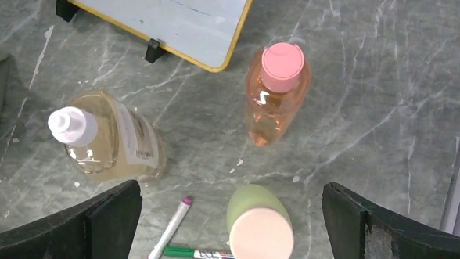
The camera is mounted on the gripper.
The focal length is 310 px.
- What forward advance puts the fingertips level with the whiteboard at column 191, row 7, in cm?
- 29.8 centimeters more.
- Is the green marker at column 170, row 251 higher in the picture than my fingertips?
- No.
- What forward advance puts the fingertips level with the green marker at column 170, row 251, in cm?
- 6.8 centimeters more.
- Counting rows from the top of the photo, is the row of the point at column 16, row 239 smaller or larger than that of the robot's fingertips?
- The row number is larger for the point at column 16, row 239.
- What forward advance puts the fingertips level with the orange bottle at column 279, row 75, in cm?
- 9.9 centimeters more.
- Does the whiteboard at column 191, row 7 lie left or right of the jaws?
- From what I can see, left.
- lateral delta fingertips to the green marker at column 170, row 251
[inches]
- It's 3.6 inches to the left.
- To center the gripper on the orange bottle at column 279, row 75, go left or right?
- Right for the orange bottle at column 279, row 75.
